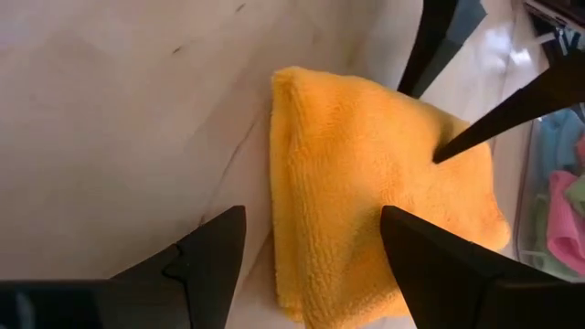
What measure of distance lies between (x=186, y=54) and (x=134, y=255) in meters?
0.070

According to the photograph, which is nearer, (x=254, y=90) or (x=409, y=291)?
(x=409, y=291)

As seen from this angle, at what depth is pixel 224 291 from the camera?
0.084 metres

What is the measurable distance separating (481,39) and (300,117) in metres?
0.279

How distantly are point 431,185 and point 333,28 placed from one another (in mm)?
95

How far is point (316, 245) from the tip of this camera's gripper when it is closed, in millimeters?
11

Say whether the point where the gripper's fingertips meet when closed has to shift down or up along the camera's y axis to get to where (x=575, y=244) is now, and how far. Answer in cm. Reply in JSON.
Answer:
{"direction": "down", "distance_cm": 5.4}

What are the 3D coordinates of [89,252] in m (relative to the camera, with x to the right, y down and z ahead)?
(-0.057, 0.024, 0.082)

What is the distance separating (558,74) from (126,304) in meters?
0.159

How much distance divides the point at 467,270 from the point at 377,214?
0.054m

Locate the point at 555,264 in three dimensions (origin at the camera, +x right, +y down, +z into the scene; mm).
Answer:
(264, 98, 292)

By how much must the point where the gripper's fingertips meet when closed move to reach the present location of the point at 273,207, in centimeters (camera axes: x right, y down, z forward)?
(-1.7, -0.2, 1.0)

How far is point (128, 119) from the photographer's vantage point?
9.1 cm

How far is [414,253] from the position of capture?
0.085 m

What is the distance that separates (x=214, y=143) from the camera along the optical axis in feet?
0.355

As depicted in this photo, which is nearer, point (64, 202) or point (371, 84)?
point (64, 202)

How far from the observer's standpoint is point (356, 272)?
4.29 inches

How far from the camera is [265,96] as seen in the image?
12.4 cm

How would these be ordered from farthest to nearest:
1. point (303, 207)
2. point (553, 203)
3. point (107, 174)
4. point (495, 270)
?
point (553, 203) → point (303, 207) → point (107, 174) → point (495, 270)

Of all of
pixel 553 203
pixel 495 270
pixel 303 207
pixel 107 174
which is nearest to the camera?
pixel 495 270

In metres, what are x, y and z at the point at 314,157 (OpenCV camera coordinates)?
(0.009, -0.003, 0.113)

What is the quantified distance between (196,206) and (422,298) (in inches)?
2.99

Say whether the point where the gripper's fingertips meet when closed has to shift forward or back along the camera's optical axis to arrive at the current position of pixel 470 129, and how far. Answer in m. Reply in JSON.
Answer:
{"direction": "forward", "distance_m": 0.030}

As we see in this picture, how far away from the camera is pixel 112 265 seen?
85 mm

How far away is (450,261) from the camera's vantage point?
7.0 centimetres

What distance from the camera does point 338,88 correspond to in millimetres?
121

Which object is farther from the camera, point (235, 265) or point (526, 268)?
point (235, 265)
